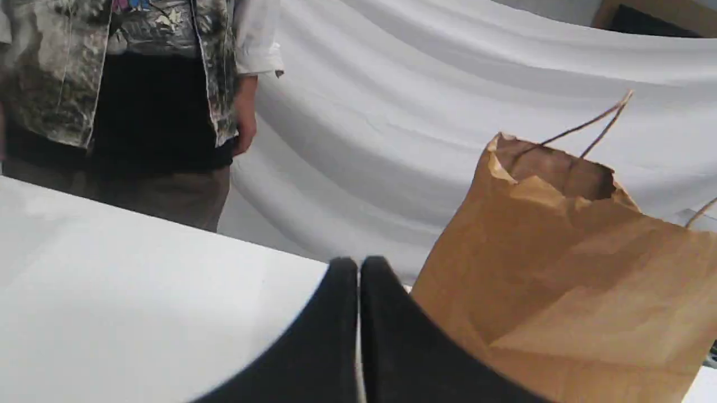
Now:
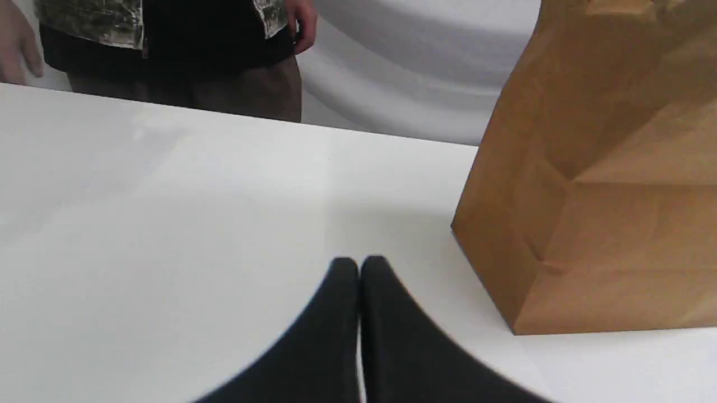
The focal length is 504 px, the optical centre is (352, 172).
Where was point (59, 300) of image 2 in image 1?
out of view
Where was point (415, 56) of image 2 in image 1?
[360, 184]
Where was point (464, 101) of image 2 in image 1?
[400, 232]
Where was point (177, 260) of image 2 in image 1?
[86, 378]
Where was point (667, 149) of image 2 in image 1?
[573, 327]
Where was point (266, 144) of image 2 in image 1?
[202, 257]
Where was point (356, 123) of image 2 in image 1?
[294, 239]
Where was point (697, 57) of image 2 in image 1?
[598, 252]
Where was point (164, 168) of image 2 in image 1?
[92, 272]
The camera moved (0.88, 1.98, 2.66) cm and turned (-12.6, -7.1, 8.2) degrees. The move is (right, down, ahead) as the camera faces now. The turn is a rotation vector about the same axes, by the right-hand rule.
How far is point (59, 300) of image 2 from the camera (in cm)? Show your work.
Match in image 1: out of view, so can't triangulate
Depth by eye ≈ 36.5 cm
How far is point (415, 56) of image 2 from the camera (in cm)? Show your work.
Match in image 1: (360, 184)
Lens distortion: small
Without the rotation = (360, 184) rotated by (12.6, 7.1, -8.2) degrees = (417, 66)
Disparity in y = 66 − 56 = 10 px
Pixels from centre = 66 − 172 = -106 px
Depth = (focal length × move down − pixels from centre × move ahead) / disparity = (504 × 1.98 − (-106) × 2.66) / 10 = (997.92 − (-281.96)) / 10 = 1279.88 / 10 = 128.0 cm
